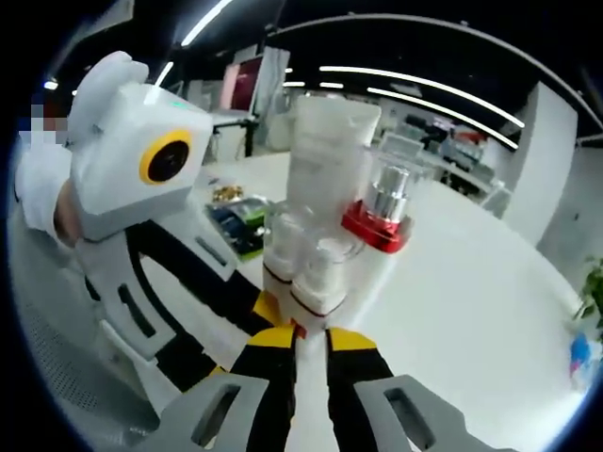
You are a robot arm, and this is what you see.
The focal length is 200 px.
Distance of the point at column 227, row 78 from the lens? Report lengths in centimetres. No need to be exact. 61 centimetres.
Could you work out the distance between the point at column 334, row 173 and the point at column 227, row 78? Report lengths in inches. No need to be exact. 36 inches.
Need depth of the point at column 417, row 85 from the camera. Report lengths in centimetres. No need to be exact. 321 centimetres.
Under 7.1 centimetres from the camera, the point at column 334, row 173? Nope.
